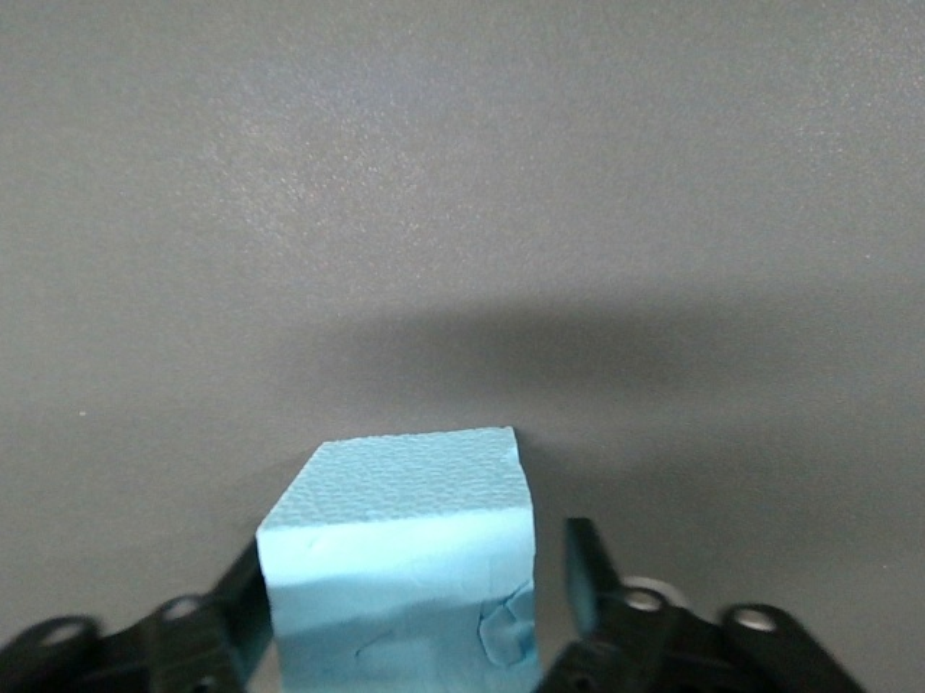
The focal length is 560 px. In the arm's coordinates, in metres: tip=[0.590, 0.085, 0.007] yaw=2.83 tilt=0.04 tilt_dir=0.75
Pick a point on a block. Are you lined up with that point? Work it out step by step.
Block: at (398, 565)
Where the gripper would land: (431, 564)
Gap right in the image ≈ -0.003 m
Gap up in the image ≈ 0.025 m
Image right, in the arm's axes = (cos(yaw), sin(yaw)) = (cos(2.83), sin(2.83)) = (-0.952, 0.307)
Image up, in the arm's axes = (-sin(yaw), cos(yaw)) = (-0.307, -0.952)
Move = gap right · image right + gap up · image up = -0.003 · (-0.952, 0.307) + 0.025 · (-0.307, -0.952) = (-0.005, -0.025) m
Goal = tip + move = (0.590, 0.085) + (-0.005, -0.025) = (0.585, 0.060) m
Distance to move = √((-0.005)² + (-0.025)²) = 0.025 m
Lined up (within 0.02 m)? 0.025 ≥ 0.02, so no
